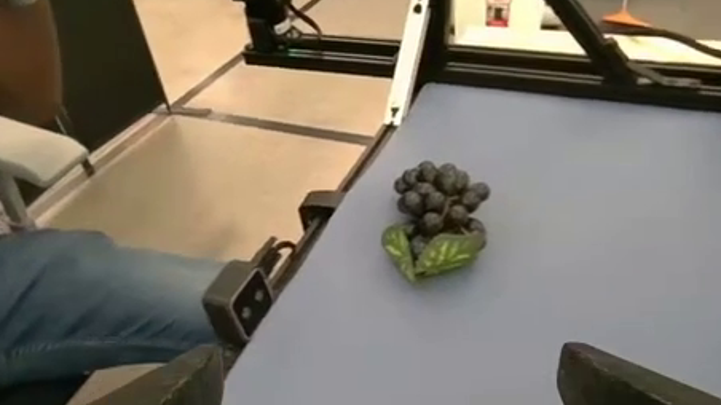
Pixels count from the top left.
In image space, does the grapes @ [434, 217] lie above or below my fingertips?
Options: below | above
above
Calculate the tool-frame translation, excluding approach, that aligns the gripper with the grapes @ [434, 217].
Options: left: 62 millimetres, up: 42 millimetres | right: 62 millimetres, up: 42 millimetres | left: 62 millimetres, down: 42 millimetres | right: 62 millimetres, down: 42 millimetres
right: 62 millimetres, down: 42 millimetres
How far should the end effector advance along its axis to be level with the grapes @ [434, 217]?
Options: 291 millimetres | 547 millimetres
291 millimetres
